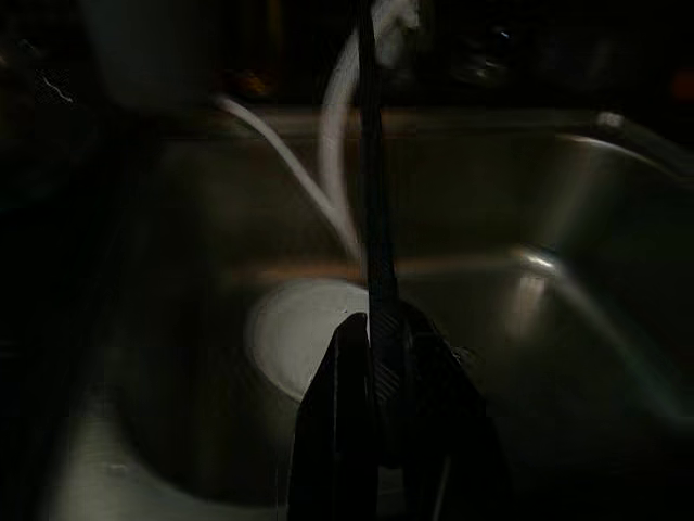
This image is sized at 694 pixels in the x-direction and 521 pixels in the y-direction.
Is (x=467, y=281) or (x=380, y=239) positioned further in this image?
(x=467, y=281)

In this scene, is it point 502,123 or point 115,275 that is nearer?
point 115,275

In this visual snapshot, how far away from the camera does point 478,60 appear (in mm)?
521

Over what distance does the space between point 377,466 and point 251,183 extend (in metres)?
0.379

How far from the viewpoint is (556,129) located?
461mm

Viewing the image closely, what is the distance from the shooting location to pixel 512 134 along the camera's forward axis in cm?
45.1

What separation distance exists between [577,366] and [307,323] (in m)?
0.288

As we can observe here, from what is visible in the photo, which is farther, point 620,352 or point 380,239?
point 620,352

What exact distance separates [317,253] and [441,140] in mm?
177

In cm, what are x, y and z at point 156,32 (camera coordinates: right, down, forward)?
(-14.9, -16.8, 33.7)

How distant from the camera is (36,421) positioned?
184 millimetres

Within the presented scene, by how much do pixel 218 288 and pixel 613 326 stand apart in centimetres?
43.5

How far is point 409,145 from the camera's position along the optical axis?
42.8cm

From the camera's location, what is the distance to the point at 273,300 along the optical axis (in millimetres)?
466

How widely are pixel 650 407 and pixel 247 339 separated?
0.403 meters

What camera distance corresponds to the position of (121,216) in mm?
301

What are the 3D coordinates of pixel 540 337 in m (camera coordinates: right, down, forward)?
(0.213, 0.097, 0.484)

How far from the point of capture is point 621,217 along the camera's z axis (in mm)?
464

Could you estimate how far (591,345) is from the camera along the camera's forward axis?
1.574 ft

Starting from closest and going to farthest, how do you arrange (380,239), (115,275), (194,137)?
(380,239) → (115,275) → (194,137)

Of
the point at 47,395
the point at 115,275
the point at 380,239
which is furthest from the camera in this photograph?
the point at 115,275

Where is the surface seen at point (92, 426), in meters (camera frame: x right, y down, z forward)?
(-0.111, 0.077, 0.188)

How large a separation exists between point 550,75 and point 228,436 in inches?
20.08
